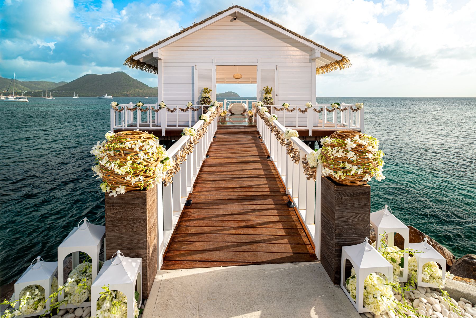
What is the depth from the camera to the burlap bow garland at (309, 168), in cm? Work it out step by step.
Edges: (313, 157), (313, 180)
True size across the line of sight: about 26.5 cm
Size in the image = 180 - 157 = 23 px
Focal length: about 300 px
Distance from the camera = focal length * true size / size in the image = 300 * 26.5 / 23 = 345.7 cm
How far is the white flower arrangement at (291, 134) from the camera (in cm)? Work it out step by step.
Edges: (283, 134), (298, 134)
True size across the line of sight: about 24.6 cm
Size in the image = 298 - 283 = 15 px
Distance from the camera = focal length * true size / size in the image = 300 * 24.6 / 15 = 492.0 cm
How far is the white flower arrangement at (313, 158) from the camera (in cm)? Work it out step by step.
Edges: (320, 148), (315, 167)
True size across the line of sight: about 21.3 cm
Size in the image = sqrt((320 - 315)^2 + (167 - 148)^2) = 20 px
Distance from the camera = focal length * true size / size in the image = 300 * 21.3 / 20 = 319.5 cm
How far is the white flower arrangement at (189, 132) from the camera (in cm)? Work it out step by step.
Edges: (181, 132), (196, 132)
True size across the line of sight: about 24.4 cm
Size in the image = 196 - 181 = 15 px
Distance from the camera = focal length * true size / size in the image = 300 * 24.4 / 15 = 488.0 cm
